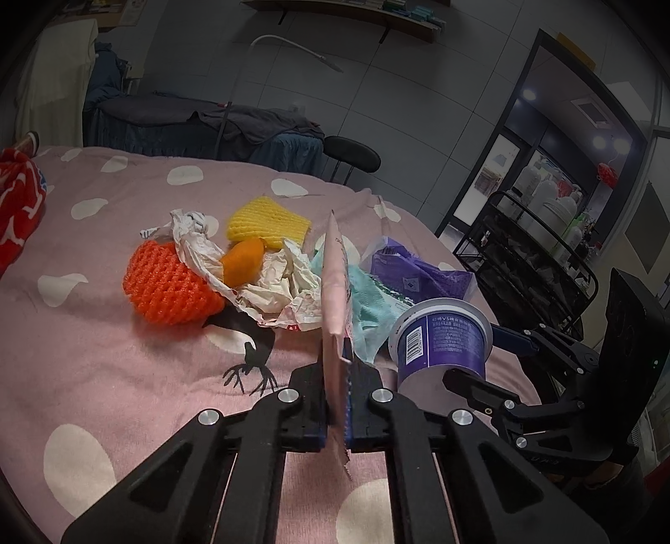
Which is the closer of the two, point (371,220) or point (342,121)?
point (371,220)
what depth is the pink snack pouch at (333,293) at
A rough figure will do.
8 centimeters
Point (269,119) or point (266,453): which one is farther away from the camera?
point (269,119)
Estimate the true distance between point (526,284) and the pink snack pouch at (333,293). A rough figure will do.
83 centimeters
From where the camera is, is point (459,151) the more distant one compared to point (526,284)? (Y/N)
Y
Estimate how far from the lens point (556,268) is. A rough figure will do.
56 centimeters
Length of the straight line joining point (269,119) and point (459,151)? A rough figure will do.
94 centimeters
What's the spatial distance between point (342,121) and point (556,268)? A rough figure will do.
124 centimeters
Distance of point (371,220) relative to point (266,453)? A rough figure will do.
41 centimeters
